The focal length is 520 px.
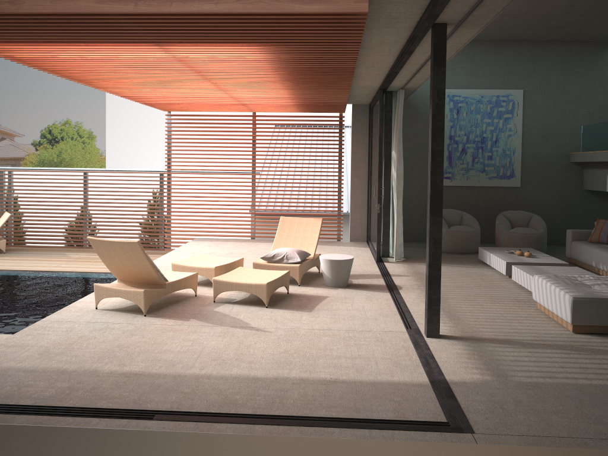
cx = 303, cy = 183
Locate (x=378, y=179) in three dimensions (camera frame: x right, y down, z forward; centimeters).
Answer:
(125, -7, 882)

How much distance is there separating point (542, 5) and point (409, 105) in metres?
3.36

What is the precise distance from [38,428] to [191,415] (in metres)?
2.15

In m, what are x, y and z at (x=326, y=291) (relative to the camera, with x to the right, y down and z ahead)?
(0.29, 1.40, 6.81)

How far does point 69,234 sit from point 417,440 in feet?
37.0

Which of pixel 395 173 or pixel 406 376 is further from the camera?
pixel 395 173

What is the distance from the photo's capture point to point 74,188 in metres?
19.1

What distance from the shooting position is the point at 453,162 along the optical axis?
36.7 feet

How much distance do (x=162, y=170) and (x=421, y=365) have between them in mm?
17484

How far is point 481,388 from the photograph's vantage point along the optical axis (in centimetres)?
384

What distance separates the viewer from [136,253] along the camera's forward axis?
5.56 metres

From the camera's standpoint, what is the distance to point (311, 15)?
403 centimetres

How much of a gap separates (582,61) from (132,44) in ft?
31.6

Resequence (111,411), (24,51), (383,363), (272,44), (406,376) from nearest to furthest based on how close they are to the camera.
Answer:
(111,411) < (406,376) < (383,363) < (272,44) < (24,51)

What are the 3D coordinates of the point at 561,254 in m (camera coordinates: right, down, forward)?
(4.90, 1.34, 9.97)

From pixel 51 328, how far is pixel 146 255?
1117 mm

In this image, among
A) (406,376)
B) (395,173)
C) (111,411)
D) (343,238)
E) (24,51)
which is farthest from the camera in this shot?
(343,238)

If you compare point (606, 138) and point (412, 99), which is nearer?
point (606, 138)

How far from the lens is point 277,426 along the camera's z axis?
324 cm

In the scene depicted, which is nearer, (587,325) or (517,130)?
(587,325)

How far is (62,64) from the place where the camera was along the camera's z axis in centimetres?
620

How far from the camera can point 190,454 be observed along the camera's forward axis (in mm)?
1281

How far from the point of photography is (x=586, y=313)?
16.7ft
